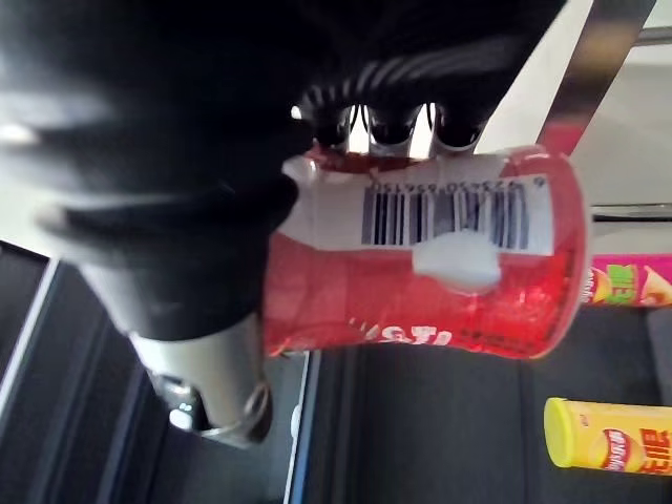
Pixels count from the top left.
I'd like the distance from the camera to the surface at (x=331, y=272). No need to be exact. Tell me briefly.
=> The surface at (x=331, y=272) has a depth from the camera of 9cm.
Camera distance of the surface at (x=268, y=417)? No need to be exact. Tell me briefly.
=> In camera coordinates, the surface at (x=268, y=417) has a depth of 9cm.
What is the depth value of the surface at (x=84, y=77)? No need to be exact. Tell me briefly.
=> Looking through the camera, the surface at (x=84, y=77) is about 4cm away.
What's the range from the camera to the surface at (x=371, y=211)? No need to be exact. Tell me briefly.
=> The distance from the camera to the surface at (x=371, y=211) is 9cm.
